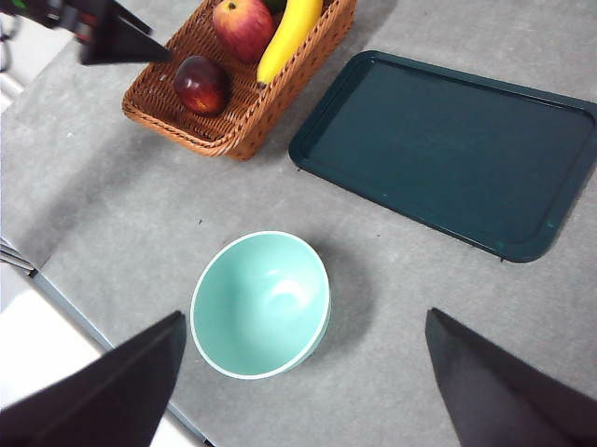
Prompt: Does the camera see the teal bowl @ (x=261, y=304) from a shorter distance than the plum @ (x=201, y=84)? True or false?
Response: True

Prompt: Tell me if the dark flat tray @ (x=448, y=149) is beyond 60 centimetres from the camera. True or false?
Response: False

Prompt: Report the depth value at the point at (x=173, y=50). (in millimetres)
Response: 524 millimetres

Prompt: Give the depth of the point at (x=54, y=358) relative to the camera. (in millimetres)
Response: 446 millimetres

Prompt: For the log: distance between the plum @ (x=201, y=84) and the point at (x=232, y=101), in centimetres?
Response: 4.9 centimetres

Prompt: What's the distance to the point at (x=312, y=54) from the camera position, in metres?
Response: 0.464 metres

